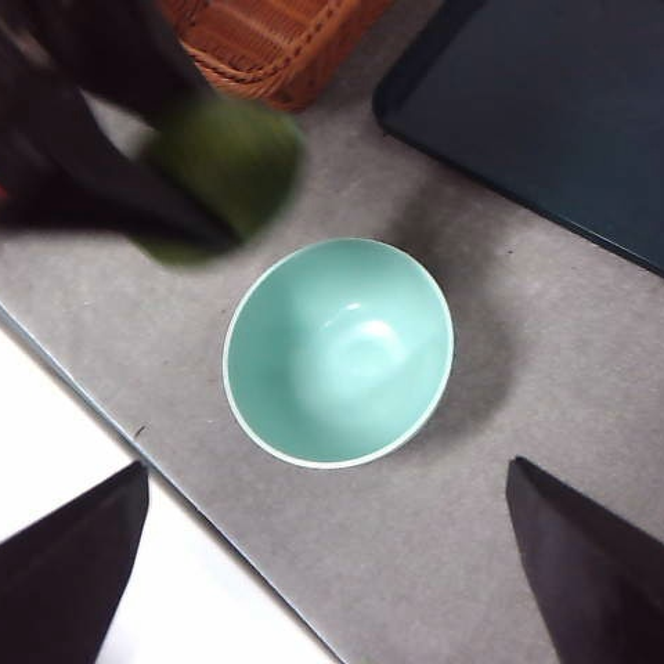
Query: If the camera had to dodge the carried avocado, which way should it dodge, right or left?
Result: right
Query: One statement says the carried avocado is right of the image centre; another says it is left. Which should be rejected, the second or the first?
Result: the first
